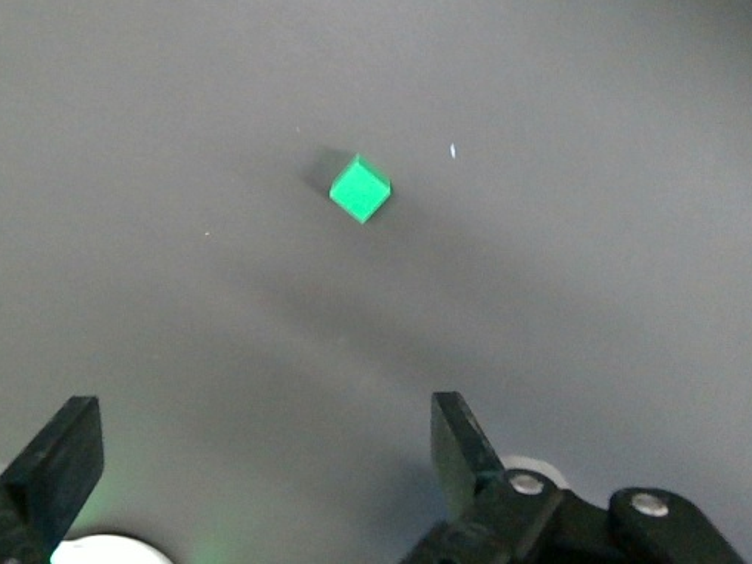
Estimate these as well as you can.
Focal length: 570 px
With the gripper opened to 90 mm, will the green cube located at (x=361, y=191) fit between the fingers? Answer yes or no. yes
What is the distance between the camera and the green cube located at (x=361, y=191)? Its depth is about 47.5 cm.
